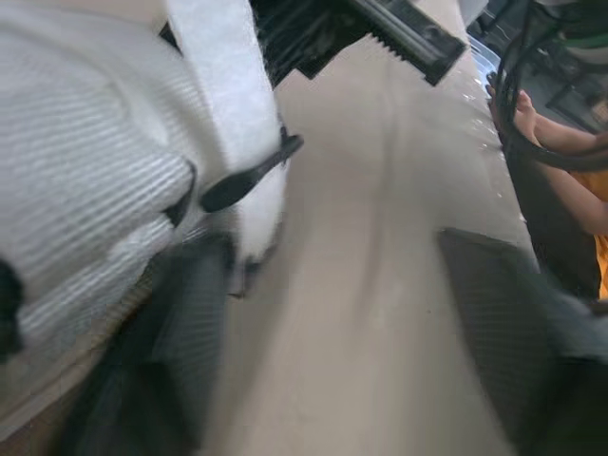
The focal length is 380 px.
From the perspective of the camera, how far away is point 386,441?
11.5 cm

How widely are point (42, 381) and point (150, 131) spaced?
0.06 metres

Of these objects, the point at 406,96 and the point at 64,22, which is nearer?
the point at 64,22

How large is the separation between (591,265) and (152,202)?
106.2cm

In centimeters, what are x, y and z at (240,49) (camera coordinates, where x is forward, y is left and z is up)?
(8.1, 1.4, 3.8)

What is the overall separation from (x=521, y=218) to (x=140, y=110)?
24.8 centimetres

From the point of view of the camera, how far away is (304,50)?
0.13 meters

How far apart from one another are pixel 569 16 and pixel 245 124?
0.21 metres

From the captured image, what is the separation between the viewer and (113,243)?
0.189ft

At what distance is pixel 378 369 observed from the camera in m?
0.13

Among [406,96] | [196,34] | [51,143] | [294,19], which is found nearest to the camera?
[51,143]

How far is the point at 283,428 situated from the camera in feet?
0.34

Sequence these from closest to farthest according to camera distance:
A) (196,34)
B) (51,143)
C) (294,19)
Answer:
(51,143) → (196,34) → (294,19)

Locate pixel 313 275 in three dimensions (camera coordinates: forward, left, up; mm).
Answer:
(139, -3, -18)

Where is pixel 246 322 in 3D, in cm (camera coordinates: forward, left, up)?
(11.6, 1.8, -3.0)

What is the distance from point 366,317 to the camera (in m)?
0.14

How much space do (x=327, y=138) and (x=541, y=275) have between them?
5.48 inches

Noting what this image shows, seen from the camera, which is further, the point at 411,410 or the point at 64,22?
the point at 411,410

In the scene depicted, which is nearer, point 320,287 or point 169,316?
point 169,316

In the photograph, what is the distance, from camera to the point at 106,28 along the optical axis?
7.6 centimetres

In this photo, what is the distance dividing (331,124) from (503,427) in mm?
162

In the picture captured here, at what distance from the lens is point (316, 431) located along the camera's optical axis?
4.22 inches

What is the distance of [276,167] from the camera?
0.10 m
